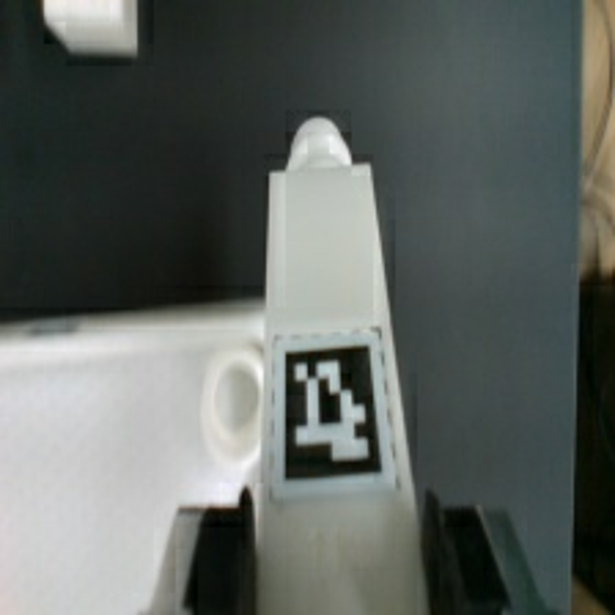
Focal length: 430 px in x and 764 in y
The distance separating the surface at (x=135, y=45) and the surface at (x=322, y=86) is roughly 3.6 inches.
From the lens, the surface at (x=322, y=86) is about 9.0 inches away.
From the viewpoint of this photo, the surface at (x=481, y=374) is 9.9 inches away.
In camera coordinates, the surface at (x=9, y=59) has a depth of 7.9 inches.
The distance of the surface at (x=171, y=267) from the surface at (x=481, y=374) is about 6.9 inches.
